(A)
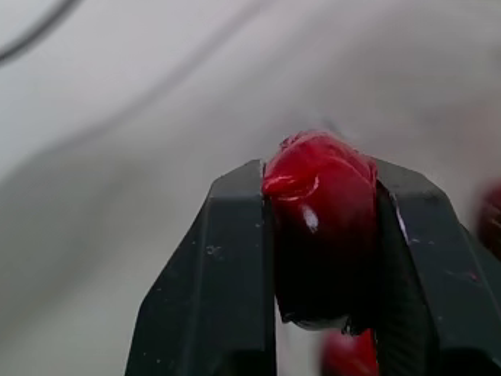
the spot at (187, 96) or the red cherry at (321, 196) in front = the red cherry at (321, 196)
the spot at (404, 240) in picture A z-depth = 6.9 cm
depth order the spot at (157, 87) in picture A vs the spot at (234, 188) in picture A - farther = the spot at (157, 87) in picture A
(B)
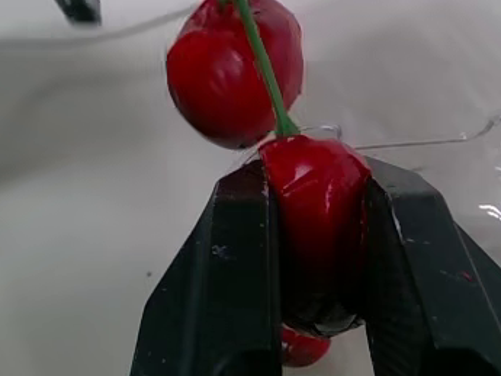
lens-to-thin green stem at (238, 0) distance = 9.5 cm
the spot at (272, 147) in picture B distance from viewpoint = 8.6 cm
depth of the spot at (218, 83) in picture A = 27.9 cm
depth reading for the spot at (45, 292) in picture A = 25.9 cm
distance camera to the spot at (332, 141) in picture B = 8.5 cm
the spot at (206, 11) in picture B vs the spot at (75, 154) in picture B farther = the spot at (75, 154) in picture B
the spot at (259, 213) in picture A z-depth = 7.4 cm
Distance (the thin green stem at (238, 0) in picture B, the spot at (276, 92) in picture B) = 1.7 cm
